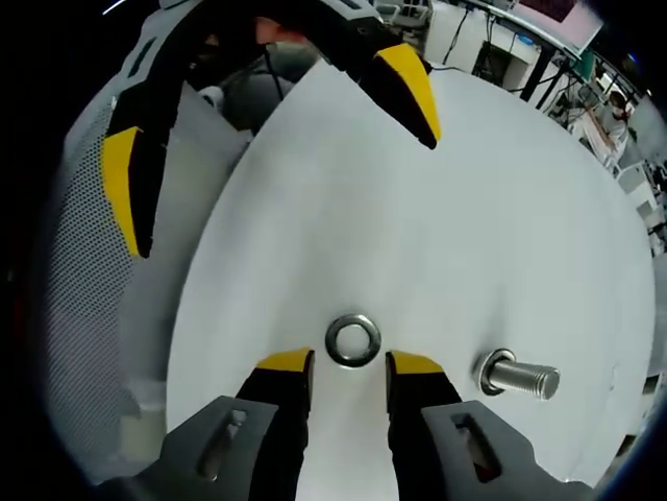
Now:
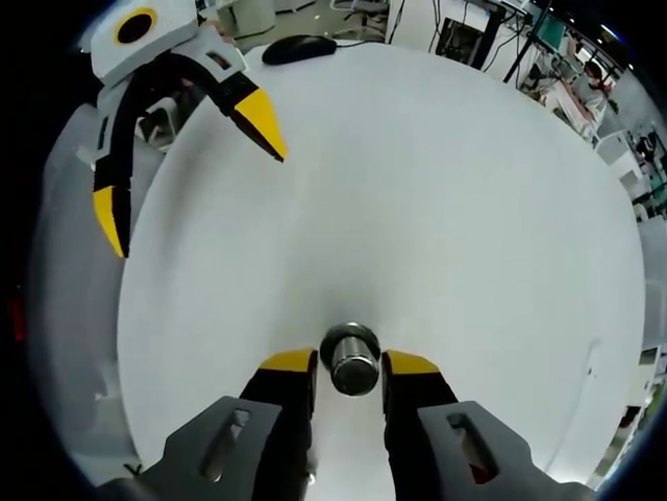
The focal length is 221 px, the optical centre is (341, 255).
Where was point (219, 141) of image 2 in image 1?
[336, 141]
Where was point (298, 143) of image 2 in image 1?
[435, 167]
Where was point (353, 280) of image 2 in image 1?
[495, 311]
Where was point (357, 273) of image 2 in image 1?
[498, 305]
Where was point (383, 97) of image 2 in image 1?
[489, 135]
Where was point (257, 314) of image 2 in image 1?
[412, 347]
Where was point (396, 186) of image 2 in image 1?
[517, 227]
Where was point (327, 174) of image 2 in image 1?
[468, 207]
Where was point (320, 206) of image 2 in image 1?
[468, 238]
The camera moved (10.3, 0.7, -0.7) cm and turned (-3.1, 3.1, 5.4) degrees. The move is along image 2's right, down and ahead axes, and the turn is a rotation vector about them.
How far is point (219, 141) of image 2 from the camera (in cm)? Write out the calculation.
Match in image 1: (336, 141)
Lens distortion: too large to triangulate
Depth by eye ~ 18.2 cm
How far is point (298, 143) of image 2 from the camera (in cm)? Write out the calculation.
Match in image 1: (435, 167)
Lens distortion: too large to triangulate
Depth by eye ~ 17.6 cm
